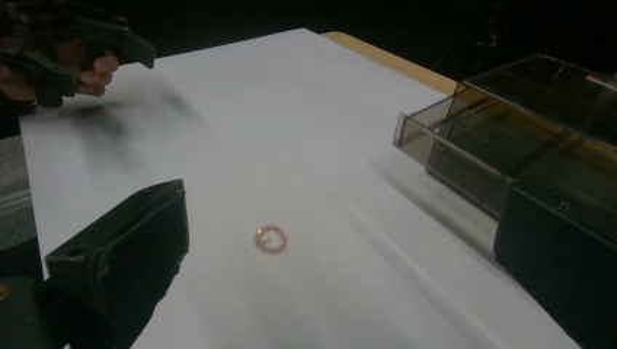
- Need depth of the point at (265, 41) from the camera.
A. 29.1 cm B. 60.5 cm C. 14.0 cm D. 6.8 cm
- B
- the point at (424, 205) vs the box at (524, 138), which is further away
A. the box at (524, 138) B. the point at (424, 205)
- B
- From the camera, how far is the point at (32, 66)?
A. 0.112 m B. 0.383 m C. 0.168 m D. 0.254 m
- D
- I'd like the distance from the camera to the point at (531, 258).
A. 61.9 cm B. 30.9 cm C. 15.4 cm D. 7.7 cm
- D
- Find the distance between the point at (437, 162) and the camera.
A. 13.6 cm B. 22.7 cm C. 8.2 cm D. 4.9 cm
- B
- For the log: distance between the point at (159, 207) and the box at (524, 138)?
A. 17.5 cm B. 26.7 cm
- B
